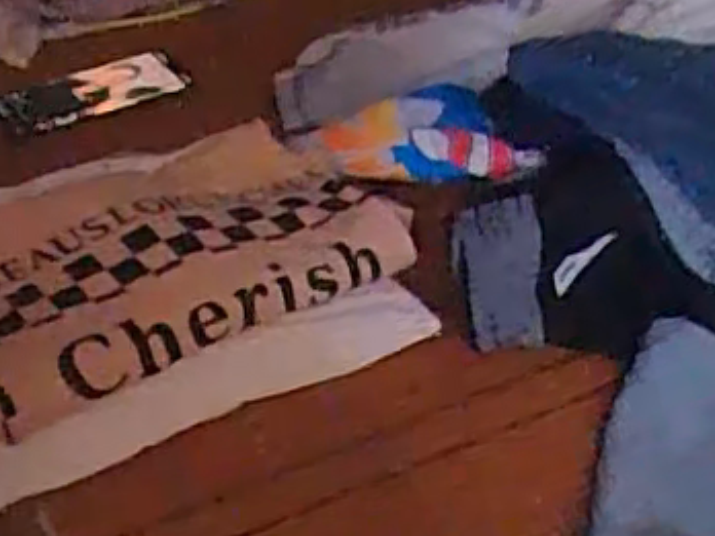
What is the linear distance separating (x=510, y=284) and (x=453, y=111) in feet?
0.572

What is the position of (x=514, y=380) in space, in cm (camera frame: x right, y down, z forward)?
(8.7, 6.3, 66.1)

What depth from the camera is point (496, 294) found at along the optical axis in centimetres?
67.5

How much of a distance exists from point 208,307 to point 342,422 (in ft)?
0.316

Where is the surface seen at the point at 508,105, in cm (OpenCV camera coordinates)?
(10.0, -11.0, 79.2)

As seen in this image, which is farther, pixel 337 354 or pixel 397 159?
pixel 397 159

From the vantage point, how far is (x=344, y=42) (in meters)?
0.897

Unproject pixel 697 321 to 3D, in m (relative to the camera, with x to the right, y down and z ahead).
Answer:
(0.185, 0.029, 0.665)

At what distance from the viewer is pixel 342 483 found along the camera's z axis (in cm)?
60.9

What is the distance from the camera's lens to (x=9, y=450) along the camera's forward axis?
0.576 m

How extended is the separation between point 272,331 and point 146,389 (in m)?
0.084

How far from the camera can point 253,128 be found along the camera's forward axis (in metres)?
0.782

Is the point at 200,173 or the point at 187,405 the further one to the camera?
the point at 200,173

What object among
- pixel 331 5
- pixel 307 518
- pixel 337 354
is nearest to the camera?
pixel 307 518

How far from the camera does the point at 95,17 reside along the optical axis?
0.989 metres

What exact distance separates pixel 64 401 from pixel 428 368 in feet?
0.677

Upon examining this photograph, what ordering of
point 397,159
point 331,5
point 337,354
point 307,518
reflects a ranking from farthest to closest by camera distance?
1. point 331,5
2. point 397,159
3. point 337,354
4. point 307,518

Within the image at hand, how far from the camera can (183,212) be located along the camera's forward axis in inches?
26.76

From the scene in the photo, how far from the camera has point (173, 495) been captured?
0.583m

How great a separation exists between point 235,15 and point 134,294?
50.2 centimetres

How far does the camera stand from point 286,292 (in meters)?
0.661

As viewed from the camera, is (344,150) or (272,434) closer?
(272,434)

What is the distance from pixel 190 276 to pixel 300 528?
6.04 inches
